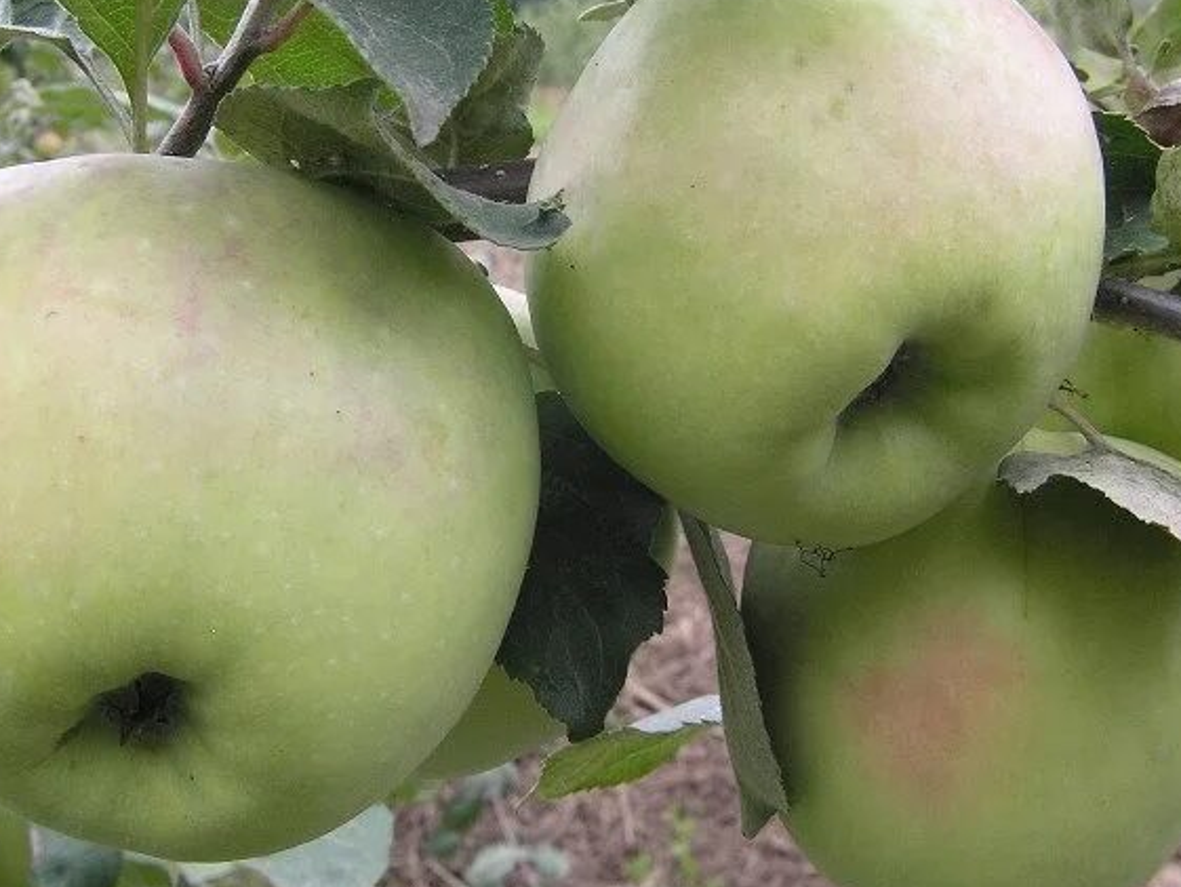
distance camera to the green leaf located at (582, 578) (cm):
30.7
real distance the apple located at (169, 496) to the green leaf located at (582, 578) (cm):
7.8
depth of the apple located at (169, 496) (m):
0.245
